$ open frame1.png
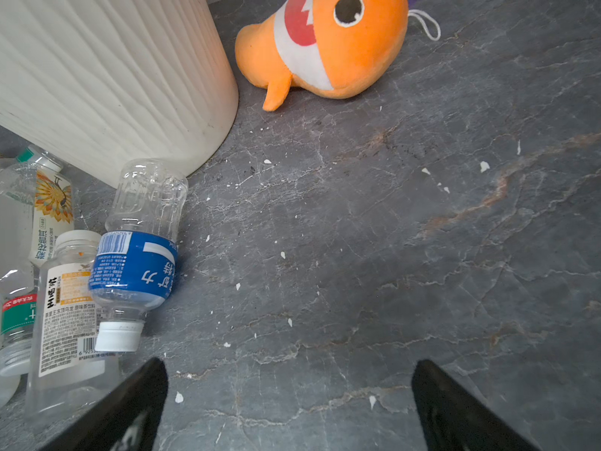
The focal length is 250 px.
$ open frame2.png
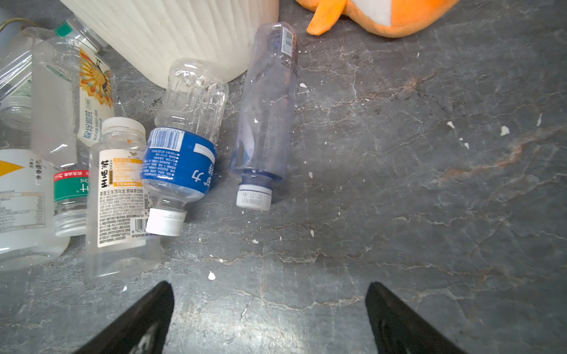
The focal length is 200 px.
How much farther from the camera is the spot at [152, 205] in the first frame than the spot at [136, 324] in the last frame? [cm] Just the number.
15.8

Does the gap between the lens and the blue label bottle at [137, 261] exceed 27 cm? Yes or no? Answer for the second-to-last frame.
No

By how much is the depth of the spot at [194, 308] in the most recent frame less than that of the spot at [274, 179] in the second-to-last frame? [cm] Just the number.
7.3

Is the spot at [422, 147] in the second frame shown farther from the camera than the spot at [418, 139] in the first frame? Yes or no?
No

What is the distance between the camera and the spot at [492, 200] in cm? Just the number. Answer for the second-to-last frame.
21.9

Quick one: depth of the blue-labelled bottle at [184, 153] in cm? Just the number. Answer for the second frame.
17.5

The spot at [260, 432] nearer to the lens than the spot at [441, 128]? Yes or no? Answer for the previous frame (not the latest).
Yes

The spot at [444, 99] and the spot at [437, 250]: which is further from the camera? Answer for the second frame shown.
spot at [444, 99]

